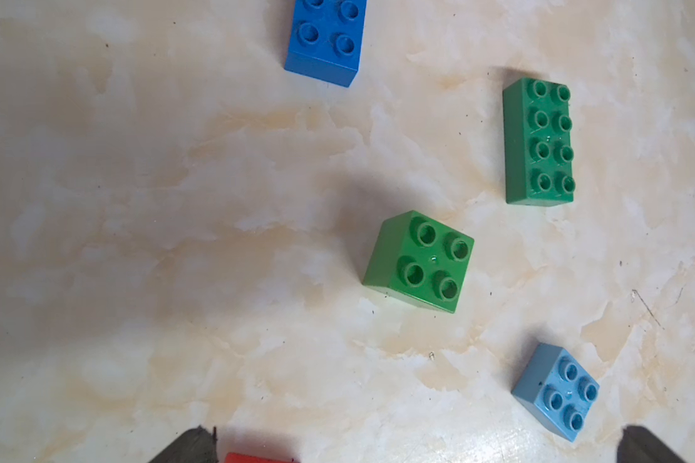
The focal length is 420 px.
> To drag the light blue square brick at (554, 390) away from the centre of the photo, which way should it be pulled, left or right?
right
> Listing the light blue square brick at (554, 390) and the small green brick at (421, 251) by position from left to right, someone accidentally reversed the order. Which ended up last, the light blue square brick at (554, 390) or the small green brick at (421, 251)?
the small green brick
